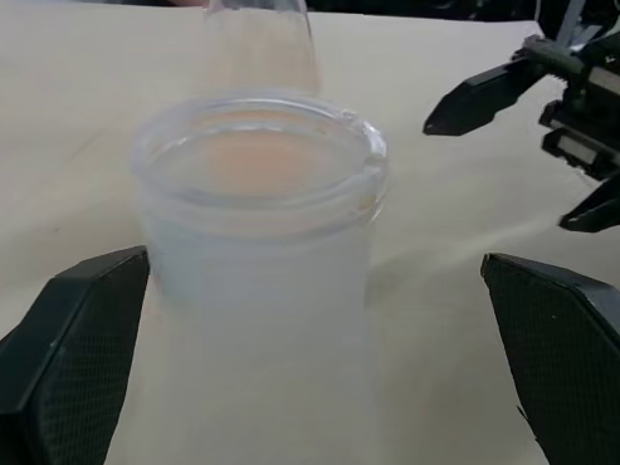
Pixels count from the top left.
Q: Say the depth of point x=547, y=434. No need to be exact.
A: 8 cm
Q: What's the depth of point x=618, y=120 in this frame? No need to be exact.
A: 22 cm
Q: When you look at this picture and think about how far things are from the camera, which would you say is nearer, point x=542, y=353 or point x=550, y=106?
A: point x=542, y=353
Q: What's the distance from my viewpoint to point x=605, y=205? No need to be exact.
A: 20 cm
Q: What is the depth value of point x=601, y=84? No need to be exact.
A: 22 cm
Q: How far does point x=603, y=138 lie from the point of view of this shot? No need to be exact.
A: 23 cm
